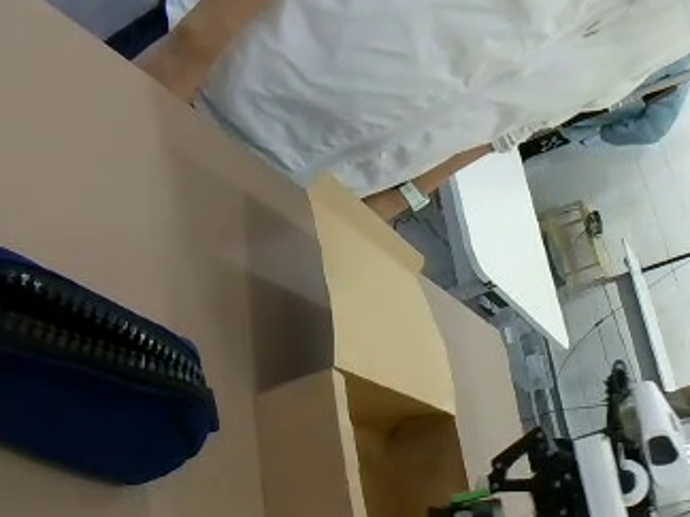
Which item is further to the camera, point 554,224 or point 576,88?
point 554,224

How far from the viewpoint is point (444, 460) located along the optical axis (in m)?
0.796

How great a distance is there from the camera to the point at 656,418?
57.8cm

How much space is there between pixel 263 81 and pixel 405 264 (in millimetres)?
258

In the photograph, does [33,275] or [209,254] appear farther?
[209,254]

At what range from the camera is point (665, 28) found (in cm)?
77.4

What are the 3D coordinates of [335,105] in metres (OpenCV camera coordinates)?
(-0.013, -0.167, 0.830)

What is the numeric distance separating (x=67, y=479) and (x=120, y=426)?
60 mm

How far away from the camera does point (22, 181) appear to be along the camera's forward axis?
51.3 cm

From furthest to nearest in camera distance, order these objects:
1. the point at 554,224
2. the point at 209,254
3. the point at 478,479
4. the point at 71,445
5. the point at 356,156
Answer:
1. the point at 554,224
2. the point at 478,479
3. the point at 356,156
4. the point at 209,254
5. the point at 71,445

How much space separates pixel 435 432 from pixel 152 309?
1.205ft

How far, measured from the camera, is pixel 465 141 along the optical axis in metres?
0.890

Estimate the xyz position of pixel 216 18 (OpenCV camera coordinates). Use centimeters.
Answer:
(-13.9, -25.1, 77.5)

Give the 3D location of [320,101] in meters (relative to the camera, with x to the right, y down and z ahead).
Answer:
(-0.029, -0.171, 0.827)

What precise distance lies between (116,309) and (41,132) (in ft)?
0.680

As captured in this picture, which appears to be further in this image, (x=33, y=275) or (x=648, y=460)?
(x=648, y=460)

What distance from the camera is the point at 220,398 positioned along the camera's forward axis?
2.042ft

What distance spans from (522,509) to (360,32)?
50.6cm

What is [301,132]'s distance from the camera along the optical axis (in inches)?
34.21

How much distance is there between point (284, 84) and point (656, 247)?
4.060m

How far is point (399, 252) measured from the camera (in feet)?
2.826

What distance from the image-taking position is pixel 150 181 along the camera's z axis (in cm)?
64.2

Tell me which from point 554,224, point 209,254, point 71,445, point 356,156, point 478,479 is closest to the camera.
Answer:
point 71,445
